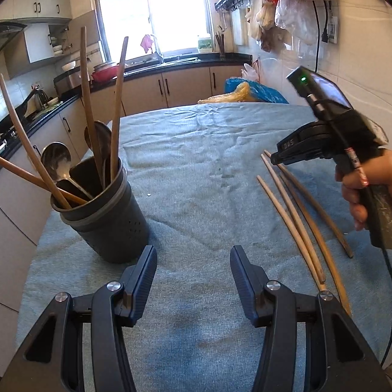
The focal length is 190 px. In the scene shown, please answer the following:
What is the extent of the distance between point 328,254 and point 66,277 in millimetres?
322

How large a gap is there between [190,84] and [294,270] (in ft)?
4.771

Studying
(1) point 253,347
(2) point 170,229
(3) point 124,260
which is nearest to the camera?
(1) point 253,347

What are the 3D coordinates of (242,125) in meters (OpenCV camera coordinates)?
(0.112, -0.169, 0.410)

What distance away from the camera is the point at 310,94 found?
15.3 centimetres

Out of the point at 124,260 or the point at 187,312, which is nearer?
the point at 187,312

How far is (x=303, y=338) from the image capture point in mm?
113

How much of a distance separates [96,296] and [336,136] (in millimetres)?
220

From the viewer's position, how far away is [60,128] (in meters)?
0.966

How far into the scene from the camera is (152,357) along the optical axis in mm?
118

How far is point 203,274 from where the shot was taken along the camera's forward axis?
18.0 cm

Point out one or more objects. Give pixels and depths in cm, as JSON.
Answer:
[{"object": "upright dark grey cylindrical holder", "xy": [108, 217], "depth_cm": 14.6}]

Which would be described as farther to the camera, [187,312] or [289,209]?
[289,209]

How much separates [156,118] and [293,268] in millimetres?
493

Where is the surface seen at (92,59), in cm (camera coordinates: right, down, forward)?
(-108.1, -146.4, 133.1)

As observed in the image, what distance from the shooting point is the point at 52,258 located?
0.644 feet

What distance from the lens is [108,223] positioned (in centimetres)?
14.9

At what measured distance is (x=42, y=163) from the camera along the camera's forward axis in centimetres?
12.9
